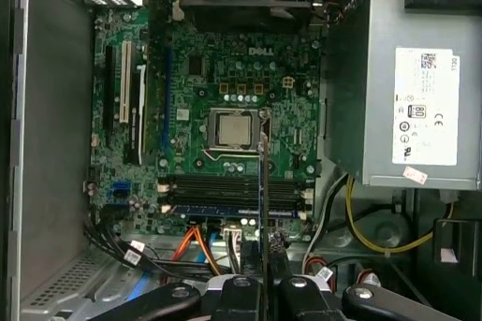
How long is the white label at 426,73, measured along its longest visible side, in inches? 3.0 inches
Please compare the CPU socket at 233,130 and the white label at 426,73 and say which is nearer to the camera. the white label
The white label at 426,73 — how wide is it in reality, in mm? 42 millimeters
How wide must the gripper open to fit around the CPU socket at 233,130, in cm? 5.4 centimeters
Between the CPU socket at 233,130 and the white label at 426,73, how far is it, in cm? 19.8 centimeters
